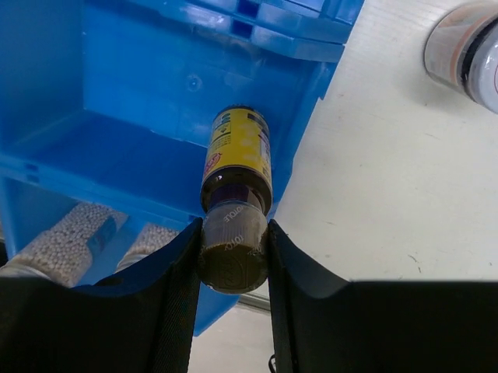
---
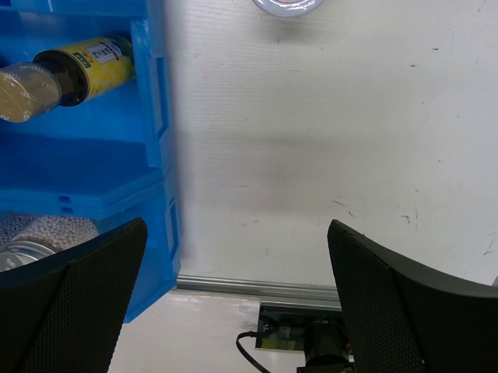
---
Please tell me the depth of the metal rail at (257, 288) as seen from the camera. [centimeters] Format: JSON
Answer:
{"result_cm": 44.9}
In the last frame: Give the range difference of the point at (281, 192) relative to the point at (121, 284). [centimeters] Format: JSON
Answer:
{"result_cm": 24.1}
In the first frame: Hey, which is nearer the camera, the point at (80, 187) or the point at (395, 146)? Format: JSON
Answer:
{"result": "point at (80, 187)"}
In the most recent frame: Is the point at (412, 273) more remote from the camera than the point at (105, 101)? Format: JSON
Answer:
{"result": false}
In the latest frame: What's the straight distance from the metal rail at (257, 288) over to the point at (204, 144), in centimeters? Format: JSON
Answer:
{"result_cm": 23.2}
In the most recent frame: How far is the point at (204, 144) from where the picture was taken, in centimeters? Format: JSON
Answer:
{"result_cm": 33.7}
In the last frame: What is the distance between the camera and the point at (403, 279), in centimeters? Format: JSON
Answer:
{"result_cm": 7.8}
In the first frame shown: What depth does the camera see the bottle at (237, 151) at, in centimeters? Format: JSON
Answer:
{"result_cm": 16.0}
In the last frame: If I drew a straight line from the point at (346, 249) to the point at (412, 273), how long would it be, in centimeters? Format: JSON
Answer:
{"result_cm": 3.9}
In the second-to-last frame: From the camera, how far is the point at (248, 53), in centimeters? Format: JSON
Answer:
{"result_cm": 27.2}
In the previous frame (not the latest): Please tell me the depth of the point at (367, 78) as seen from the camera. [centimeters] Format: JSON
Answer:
{"result_cm": 27.3}
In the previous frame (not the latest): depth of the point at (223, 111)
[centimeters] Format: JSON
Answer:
{"result_cm": 21.5}
